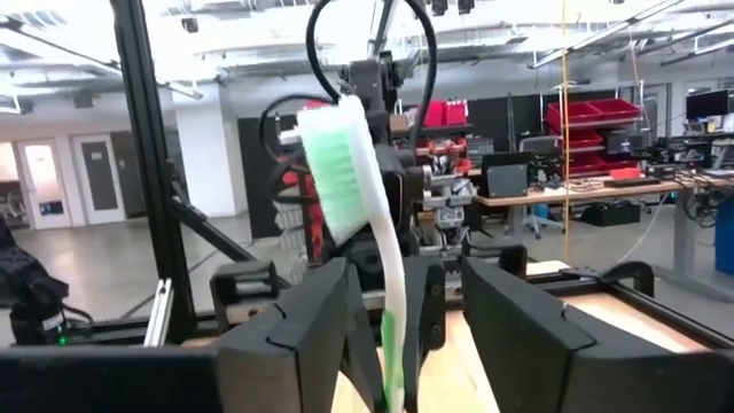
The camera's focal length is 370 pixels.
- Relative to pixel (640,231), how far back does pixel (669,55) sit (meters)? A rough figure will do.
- 1.1 metres
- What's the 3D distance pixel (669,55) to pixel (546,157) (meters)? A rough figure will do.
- 3.9 metres
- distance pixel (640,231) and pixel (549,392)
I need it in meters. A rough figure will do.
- 4.5 metres
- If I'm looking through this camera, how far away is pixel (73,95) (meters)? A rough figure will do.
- 4.7 metres
